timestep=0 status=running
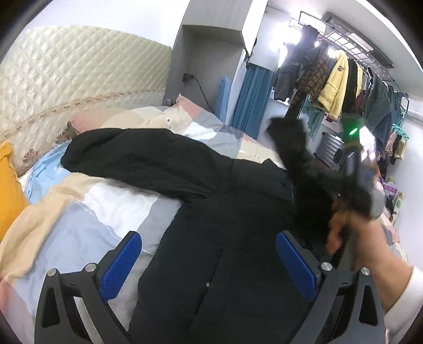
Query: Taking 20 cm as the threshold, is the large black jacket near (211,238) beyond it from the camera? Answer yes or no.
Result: Yes
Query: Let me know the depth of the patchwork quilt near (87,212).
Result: 24.9 cm.
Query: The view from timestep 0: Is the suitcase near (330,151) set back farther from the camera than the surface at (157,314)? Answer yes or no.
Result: Yes
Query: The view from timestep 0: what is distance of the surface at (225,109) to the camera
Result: Its depth is about 120.3 cm.
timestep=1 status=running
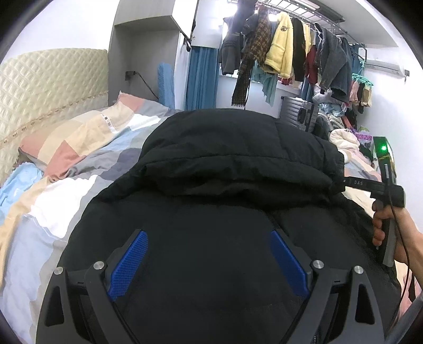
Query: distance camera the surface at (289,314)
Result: 11.1 cm or so.
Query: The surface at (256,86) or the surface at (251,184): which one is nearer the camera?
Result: The surface at (251,184), by the look of it.
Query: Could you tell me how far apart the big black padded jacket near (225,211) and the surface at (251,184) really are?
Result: Around 5.8 cm, point to point.
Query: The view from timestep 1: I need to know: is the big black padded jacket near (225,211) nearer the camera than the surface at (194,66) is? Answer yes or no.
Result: Yes
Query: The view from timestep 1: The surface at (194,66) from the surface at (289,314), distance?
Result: I'd say 227.5 cm.
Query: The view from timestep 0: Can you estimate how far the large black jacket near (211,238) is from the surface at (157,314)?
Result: Around 15.6 cm.
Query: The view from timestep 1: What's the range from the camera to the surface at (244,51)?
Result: Depth: 107.0 cm.
